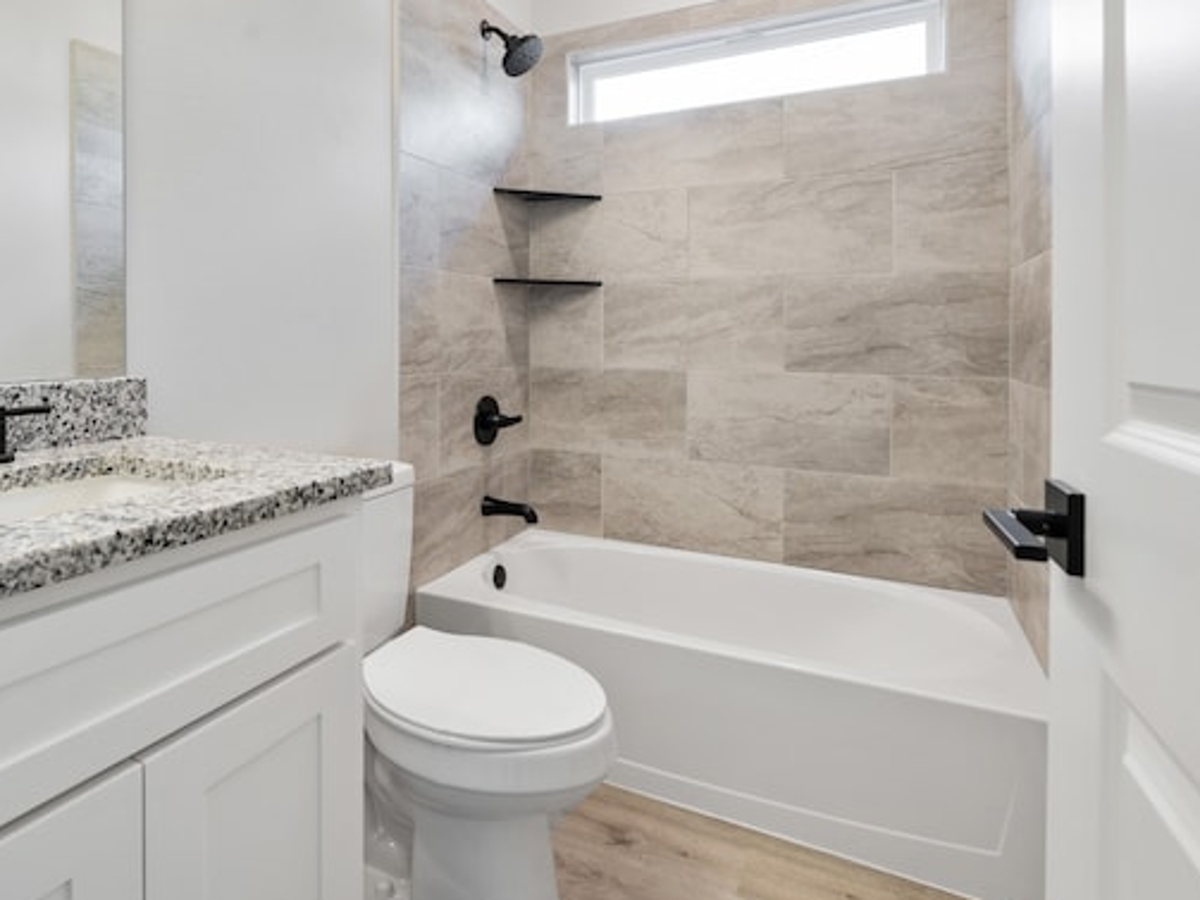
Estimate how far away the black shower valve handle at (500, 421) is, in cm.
239.5
